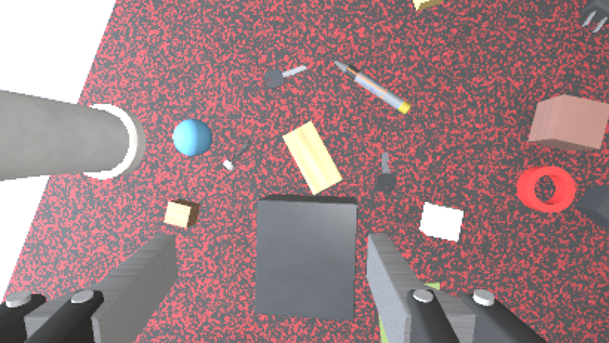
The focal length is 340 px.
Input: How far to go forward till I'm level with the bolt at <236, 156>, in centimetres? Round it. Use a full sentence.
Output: Along where the gripper points, the separation between its tips and the bolt at <236, 156> is 27 cm.
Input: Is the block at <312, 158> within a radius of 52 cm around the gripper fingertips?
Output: Yes
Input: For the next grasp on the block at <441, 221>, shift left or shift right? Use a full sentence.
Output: Relative to my fingers, the block at <441, 221> is on my right.
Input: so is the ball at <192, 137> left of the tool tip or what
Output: Yes
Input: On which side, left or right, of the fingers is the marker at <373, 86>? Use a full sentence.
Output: From the hand's current position, the marker at <373, 86> is to the right.
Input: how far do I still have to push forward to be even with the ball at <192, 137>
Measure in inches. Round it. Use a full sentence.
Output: In the gripper's forward direction, the gap from the tips to the ball at <192, 137> measures 10 in.
